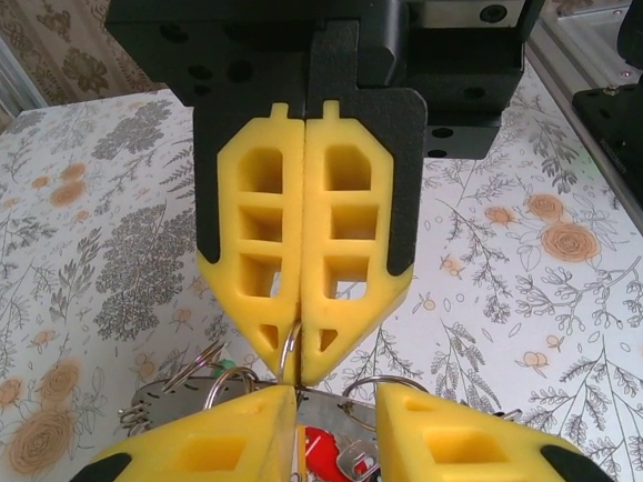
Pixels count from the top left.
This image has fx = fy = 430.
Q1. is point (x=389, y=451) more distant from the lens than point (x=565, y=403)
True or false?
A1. False.

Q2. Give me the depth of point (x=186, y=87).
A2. 122 millimeters.

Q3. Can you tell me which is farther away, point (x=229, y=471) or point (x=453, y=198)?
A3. Point (x=453, y=198).

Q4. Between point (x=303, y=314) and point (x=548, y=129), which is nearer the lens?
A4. Point (x=303, y=314).

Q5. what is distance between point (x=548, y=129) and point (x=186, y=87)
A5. 399 millimeters.

